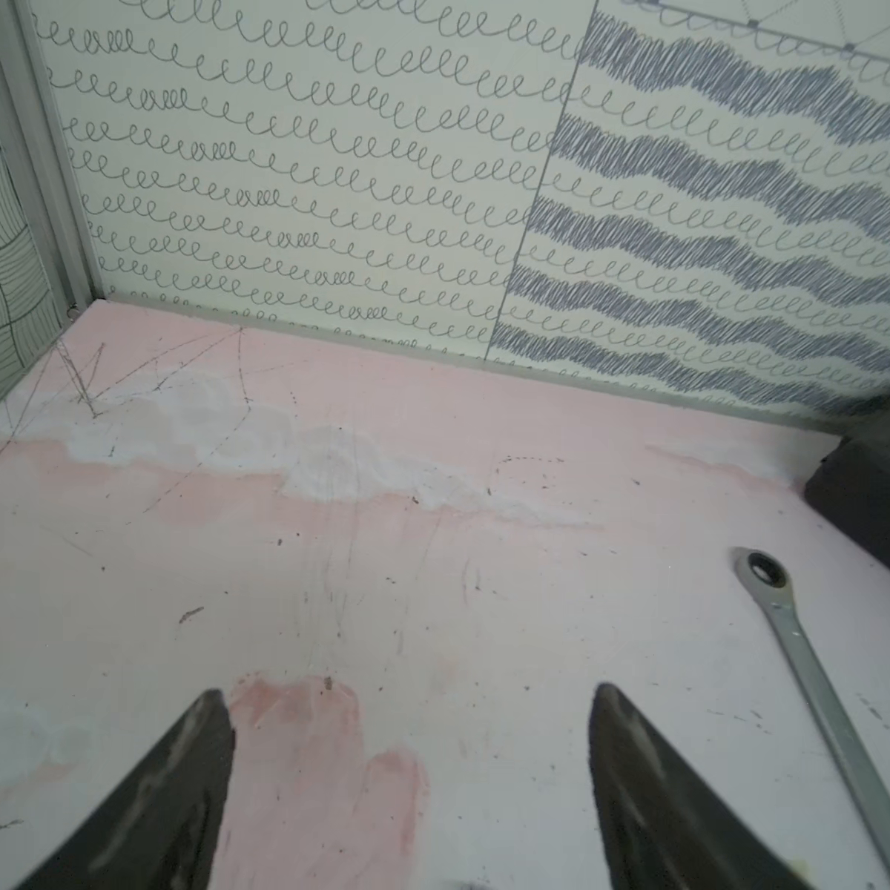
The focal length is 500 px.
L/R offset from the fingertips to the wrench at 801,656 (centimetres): 24.3 to the right
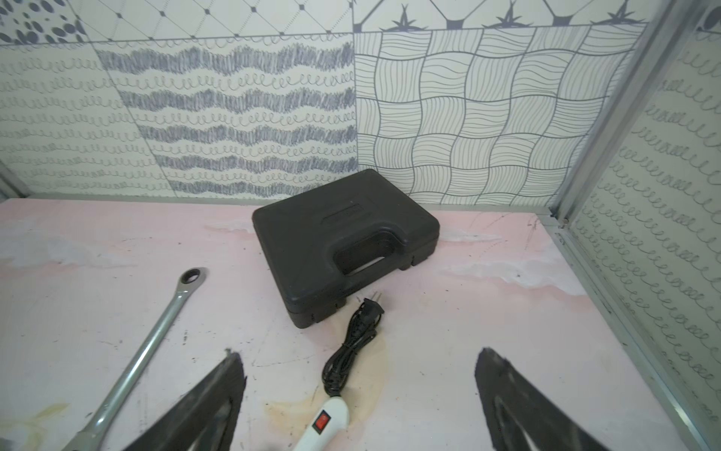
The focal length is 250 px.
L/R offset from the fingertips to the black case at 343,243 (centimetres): 2.0 to the left
